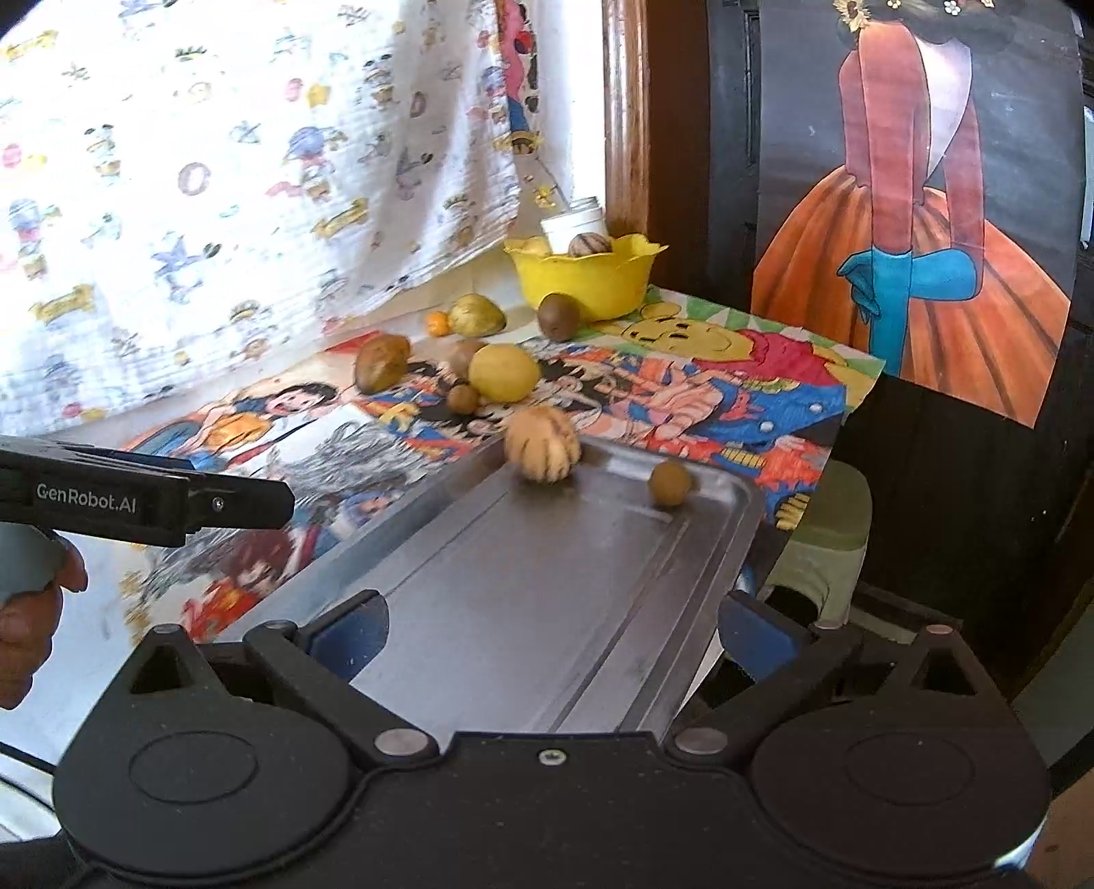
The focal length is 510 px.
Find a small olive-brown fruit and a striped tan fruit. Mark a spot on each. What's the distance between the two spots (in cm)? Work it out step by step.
Small olive-brown fruit: at (669, 483), depth ≈ 30.9 cm
Striped tan fruit: at (543, 445), depth ≈ 32.7 cm
Difference across the image ≈ 8.2 cm
Depth difference = 32.7 − 30.9 = 1.8 cm
Distance = √(difference across the image² + depth difference²) = √(8.2² + 1.8²) = 8.4 cm
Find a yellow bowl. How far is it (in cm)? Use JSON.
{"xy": [589, 277], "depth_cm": 57.8}
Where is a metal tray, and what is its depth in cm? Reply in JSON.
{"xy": [519, 602], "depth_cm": 25.6}
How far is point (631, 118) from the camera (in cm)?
61.6
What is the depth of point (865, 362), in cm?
54.2
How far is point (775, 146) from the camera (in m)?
0.682
